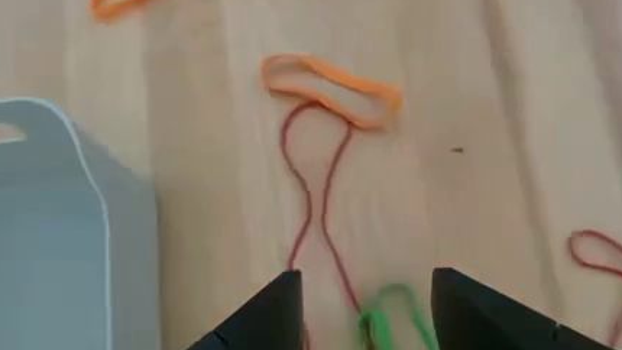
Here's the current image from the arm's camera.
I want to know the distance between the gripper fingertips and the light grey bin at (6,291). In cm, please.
21.9 cm
